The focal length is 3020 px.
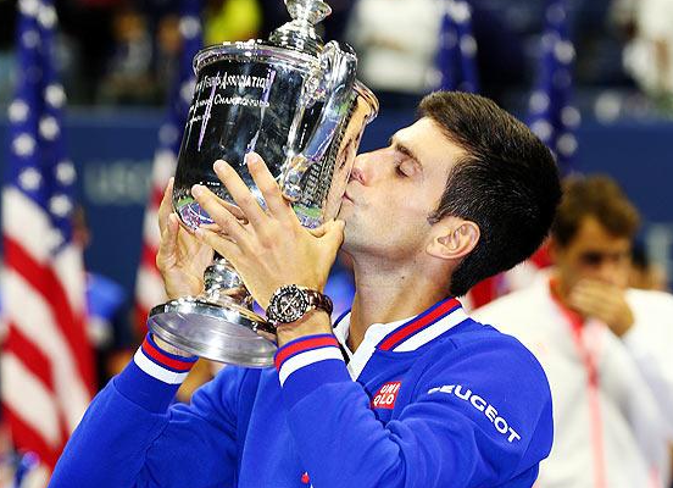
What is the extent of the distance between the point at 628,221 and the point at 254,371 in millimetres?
4101

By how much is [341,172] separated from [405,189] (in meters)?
0.17

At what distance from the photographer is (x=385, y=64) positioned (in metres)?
18.5

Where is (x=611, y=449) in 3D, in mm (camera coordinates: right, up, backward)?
(826, -617, -9080)

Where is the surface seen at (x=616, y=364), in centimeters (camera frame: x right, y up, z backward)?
(87, -37, -943)

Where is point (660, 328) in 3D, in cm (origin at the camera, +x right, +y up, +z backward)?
(98, -26, -919)

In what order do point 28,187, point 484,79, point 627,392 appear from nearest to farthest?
point 627,392, point 28,187, point 484,79

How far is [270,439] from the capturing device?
5297mm

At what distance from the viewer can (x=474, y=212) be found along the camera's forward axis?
17.5ft

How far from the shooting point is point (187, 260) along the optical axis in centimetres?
545

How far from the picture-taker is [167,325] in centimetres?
508

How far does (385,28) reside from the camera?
60.6ft

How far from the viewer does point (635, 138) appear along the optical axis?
17507 millimetres

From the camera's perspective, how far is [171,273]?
5.39m

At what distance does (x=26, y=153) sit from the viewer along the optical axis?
1348 cm

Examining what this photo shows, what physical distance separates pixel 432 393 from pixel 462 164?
1.76 ft

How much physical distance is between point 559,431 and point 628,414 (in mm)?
363

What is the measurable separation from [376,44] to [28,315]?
5.75m

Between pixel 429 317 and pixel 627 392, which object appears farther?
pixel 627 392

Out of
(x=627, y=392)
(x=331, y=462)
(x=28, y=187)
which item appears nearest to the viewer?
(x=331, y=462)

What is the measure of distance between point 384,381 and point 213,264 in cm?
36

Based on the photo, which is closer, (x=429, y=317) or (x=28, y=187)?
(x=429, y=317)

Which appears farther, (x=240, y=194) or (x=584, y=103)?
(x=584, y=103)
